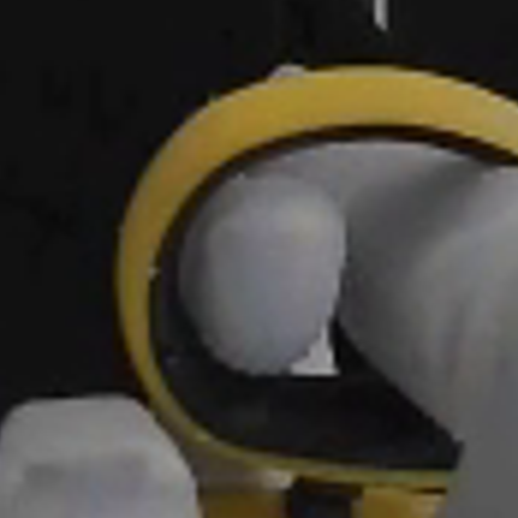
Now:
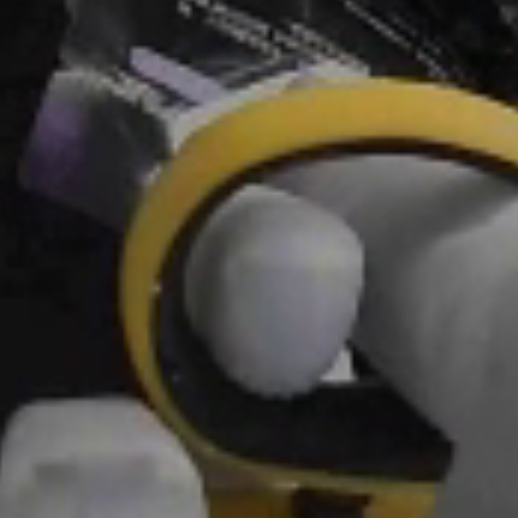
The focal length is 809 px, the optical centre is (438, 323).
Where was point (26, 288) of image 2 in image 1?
[23, 275]
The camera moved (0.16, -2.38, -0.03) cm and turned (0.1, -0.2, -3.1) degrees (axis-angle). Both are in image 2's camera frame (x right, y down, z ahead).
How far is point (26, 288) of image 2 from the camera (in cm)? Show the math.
In image 1: (23, 275)
Lens distortion: too large to triangulate
Estimated depth ≈ 56.7 cm
